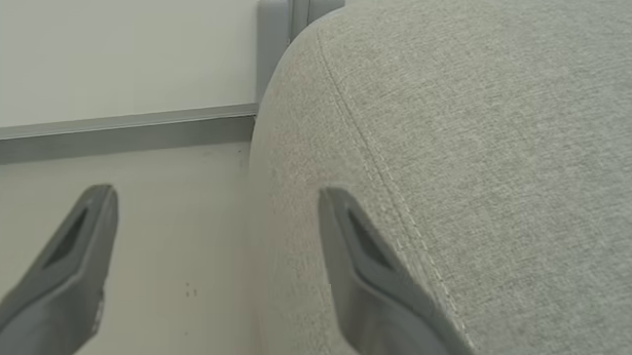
the surface at (269,127) depth estimate - 33.7 centimeters
the surface at (494,78) distance from viewpoint - 25.2 centimeters
distance camera to the surface at (528,83) - 24.5 centimeters
more distant of the surface at (407,336) / the surface at (471,65) - The surface at (471,65)
the surface at (74,108) z distance from camera - 61.0 centimeters
the surface at (290,220) observed depth - 27.0 centimeters
